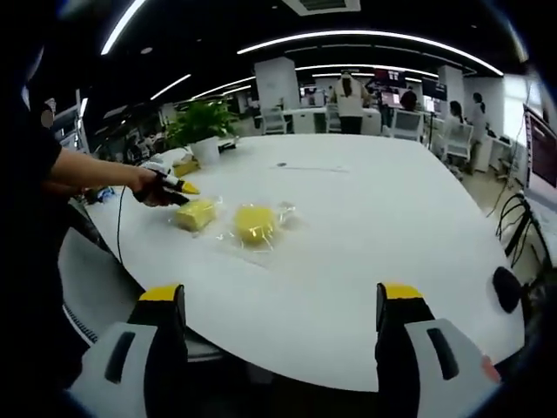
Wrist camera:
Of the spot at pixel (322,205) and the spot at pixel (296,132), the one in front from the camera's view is the spot at pixel (322,205).
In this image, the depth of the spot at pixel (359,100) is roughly 213.4 centimeters.
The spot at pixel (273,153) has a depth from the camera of 83.4 centimeters.
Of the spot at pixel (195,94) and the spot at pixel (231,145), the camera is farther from the spot at pixel (195,94).
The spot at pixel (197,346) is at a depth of 17.5 centimeters.
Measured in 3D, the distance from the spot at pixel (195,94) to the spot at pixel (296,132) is 399.9 centimeters.
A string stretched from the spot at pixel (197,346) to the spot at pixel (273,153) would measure 79.2 centimeters.
